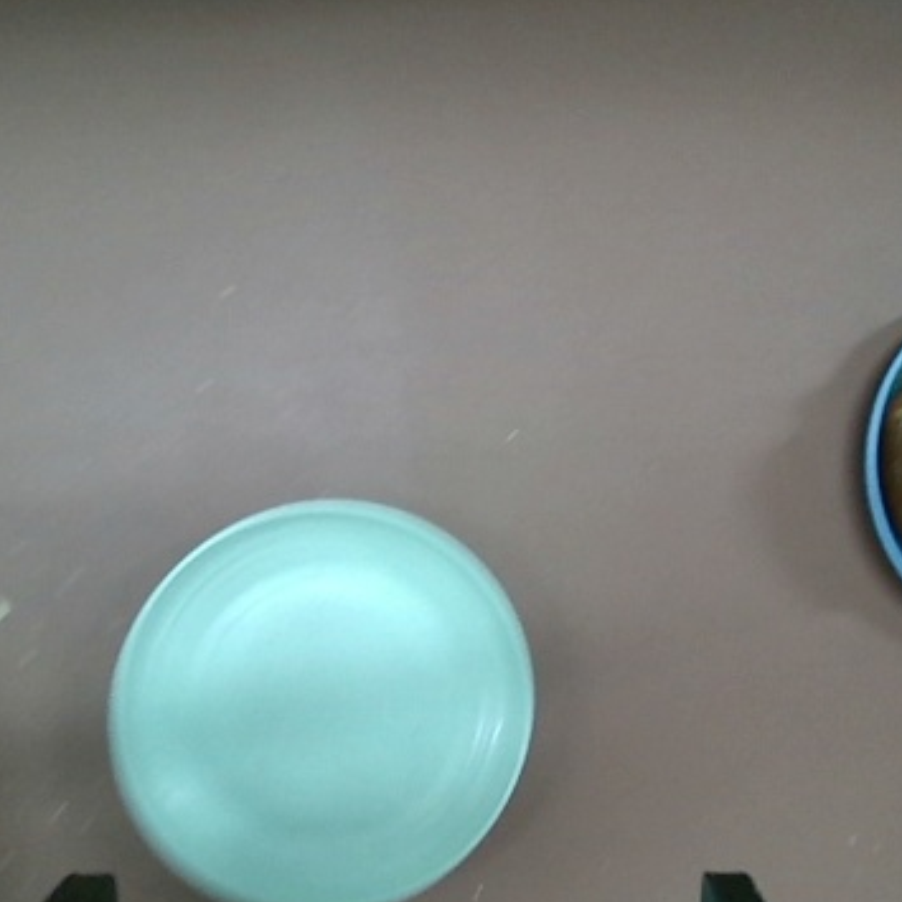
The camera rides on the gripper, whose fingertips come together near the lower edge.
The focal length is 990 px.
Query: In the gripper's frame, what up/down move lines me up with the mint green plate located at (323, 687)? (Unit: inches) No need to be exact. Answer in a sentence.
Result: In the gripper frame, the vertical correction needed to align with the mint green plate located at (323, 687) is 2in down.
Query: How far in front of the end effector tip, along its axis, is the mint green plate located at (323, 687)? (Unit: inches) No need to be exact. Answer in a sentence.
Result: For the fingertips to be even with the mint green plate located at (323, 687), the arm must advance 13in.
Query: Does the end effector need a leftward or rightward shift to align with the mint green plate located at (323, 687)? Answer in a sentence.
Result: Relative to the end effector, the mint green plate located at (323, 687) falls on the left.
